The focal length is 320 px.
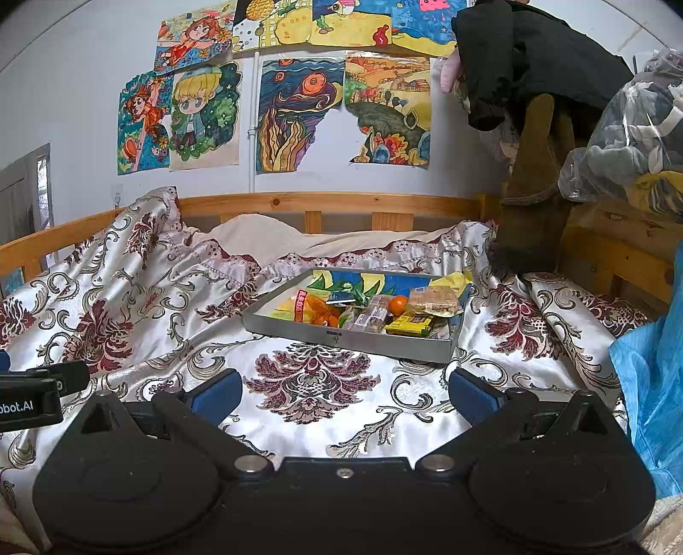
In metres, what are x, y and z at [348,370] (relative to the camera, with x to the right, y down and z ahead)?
(0.005, 0.102, 0.425)

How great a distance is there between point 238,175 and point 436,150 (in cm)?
61.1

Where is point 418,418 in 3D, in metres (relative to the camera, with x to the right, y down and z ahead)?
(0.075, 0.127, 0.306)

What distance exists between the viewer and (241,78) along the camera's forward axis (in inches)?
31.26

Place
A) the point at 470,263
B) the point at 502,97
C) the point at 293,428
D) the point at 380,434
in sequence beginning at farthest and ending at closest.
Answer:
1. the point at 470,263
2. the point at 502,97
3. the point at 293,428
4. the point at 380,434

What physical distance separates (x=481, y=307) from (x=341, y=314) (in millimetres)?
259

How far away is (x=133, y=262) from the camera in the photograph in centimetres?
54.0

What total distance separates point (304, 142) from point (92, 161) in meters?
0.869

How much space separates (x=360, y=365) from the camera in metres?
0.430

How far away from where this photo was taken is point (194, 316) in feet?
1.843

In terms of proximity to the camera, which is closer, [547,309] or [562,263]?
[547,309]

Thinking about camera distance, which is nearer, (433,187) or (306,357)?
(306,357)

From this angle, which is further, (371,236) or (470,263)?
(371,236)

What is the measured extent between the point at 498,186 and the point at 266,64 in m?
0.826

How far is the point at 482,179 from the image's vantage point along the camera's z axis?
2.909 ft

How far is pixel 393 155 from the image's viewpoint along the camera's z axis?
0.881 m

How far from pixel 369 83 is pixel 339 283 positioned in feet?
2.038

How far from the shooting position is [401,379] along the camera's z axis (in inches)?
15.76

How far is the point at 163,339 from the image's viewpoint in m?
0.443

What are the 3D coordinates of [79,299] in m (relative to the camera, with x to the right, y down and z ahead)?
(-0.472, 0.007, 0.420)

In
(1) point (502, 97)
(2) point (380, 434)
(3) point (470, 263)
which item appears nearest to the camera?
(2) point (380, 434)

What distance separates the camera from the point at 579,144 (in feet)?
1.420

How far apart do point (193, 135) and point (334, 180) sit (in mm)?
493
